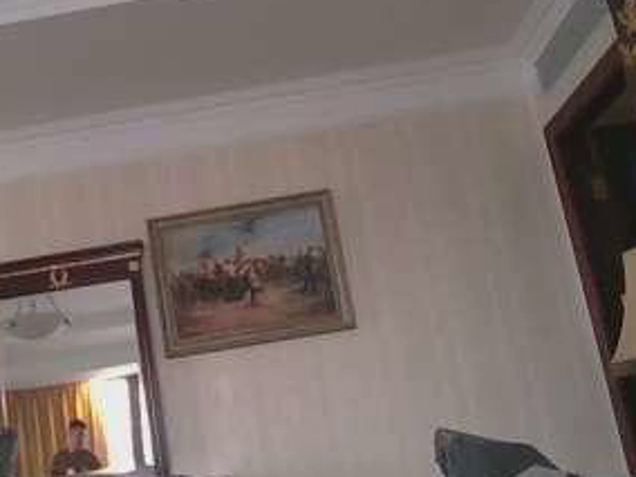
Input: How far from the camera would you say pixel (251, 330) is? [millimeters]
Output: 3543 mm.
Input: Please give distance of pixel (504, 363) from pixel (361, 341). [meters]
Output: 0.558 m.
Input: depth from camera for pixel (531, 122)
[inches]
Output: 150.5 in.
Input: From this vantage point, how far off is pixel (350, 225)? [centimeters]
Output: 367.5 cm.
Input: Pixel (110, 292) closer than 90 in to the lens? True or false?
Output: False.
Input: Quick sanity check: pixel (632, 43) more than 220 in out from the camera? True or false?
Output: False.
